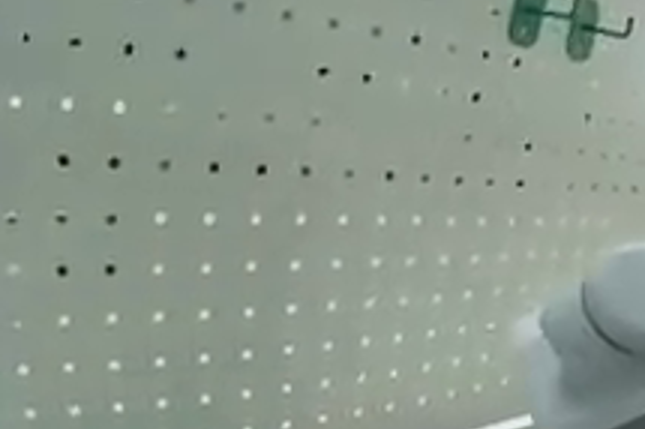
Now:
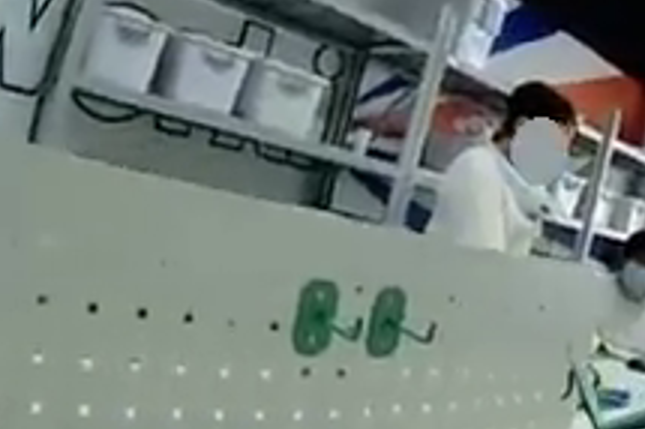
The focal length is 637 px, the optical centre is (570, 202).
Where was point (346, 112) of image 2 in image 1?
out of view
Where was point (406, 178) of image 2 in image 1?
hidden
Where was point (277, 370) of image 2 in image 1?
[496, 54]
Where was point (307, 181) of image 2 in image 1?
hidden
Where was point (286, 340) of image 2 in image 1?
[505, 27]
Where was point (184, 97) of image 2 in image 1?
out of view
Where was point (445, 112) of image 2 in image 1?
out of view
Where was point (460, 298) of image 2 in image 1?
[642, 21]
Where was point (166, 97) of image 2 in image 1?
out of view
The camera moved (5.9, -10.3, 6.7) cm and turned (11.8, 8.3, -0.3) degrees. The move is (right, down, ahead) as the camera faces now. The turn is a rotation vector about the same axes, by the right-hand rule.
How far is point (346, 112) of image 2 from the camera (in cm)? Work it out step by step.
In image 1: out of view, so can't triangulate
Depth by eye ≈ 300.4 cm
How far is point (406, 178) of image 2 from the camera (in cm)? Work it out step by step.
In image 1: hidden, so can't triangulate
Depth by eye ≈ 259.0 cm
